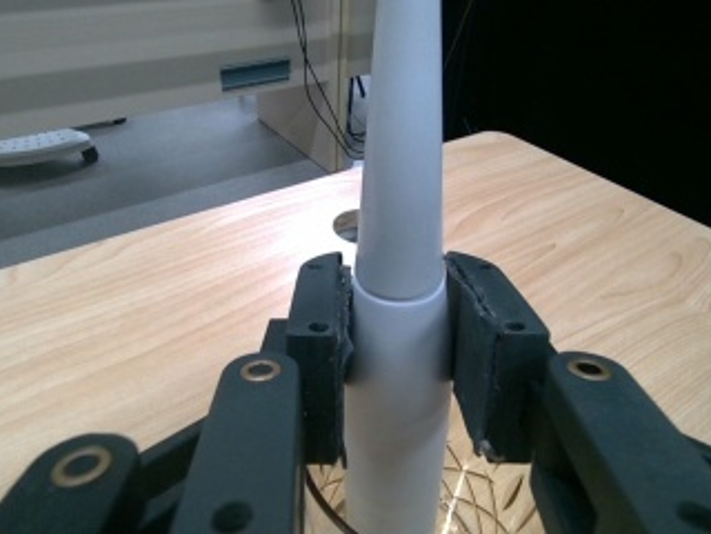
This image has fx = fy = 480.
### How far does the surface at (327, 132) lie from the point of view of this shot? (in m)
Roughly 1.558 metres.

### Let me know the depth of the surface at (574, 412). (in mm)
Depth: 63 millimetres.

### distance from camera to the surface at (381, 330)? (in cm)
Somewhere near 9.2 centimetres.

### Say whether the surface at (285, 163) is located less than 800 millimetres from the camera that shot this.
No

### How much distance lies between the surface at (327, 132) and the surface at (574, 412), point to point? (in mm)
About 1567 millimetres, straight-line.

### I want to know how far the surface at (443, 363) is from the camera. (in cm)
Approximately 9.7 centimetres.

